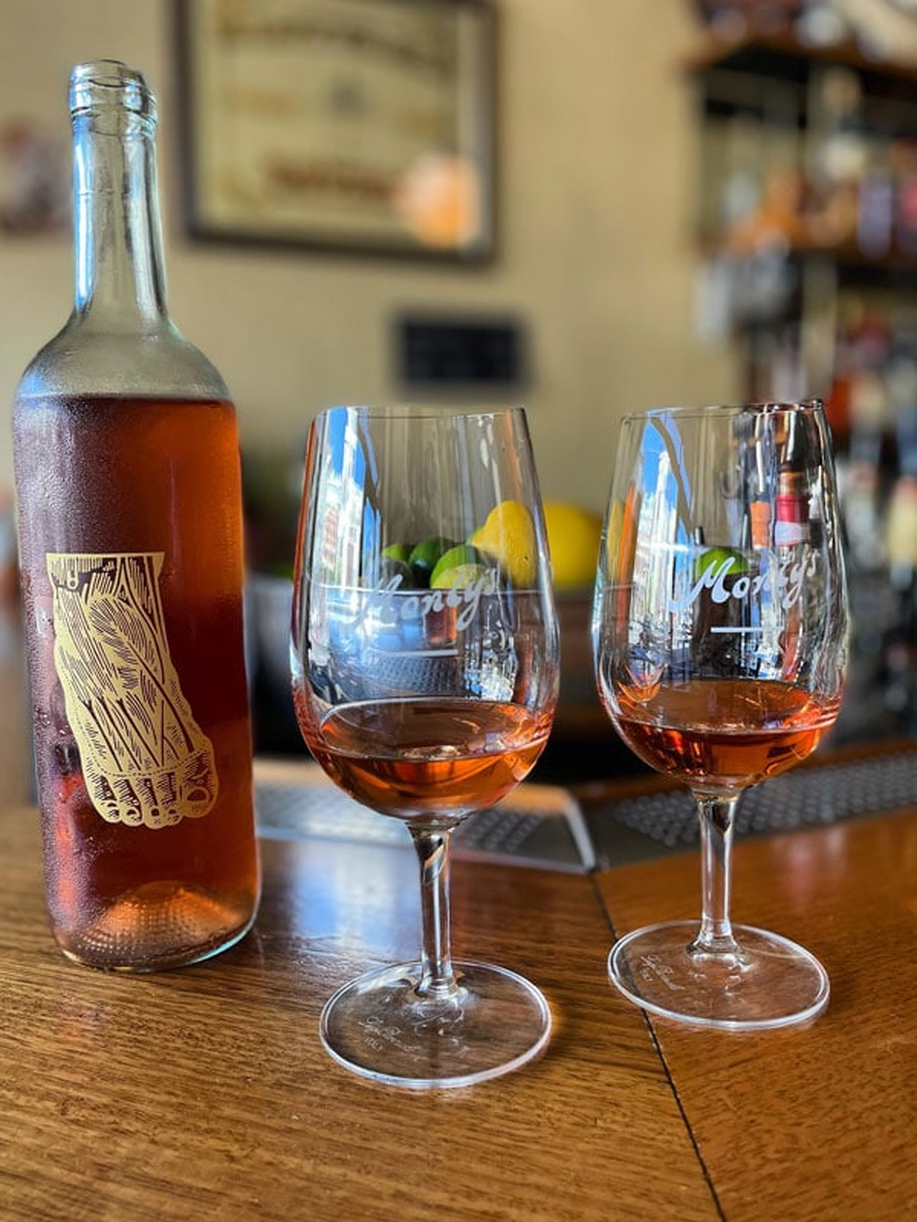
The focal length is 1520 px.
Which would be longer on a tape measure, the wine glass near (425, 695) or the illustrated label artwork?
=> wine glass
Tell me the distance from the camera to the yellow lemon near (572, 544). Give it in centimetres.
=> 84.7
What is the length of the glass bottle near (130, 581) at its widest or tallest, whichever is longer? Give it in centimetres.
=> 28.1
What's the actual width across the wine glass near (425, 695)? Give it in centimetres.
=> 7.5
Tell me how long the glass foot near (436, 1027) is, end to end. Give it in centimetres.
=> 6.6
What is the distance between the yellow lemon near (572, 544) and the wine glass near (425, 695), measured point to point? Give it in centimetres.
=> 40.4
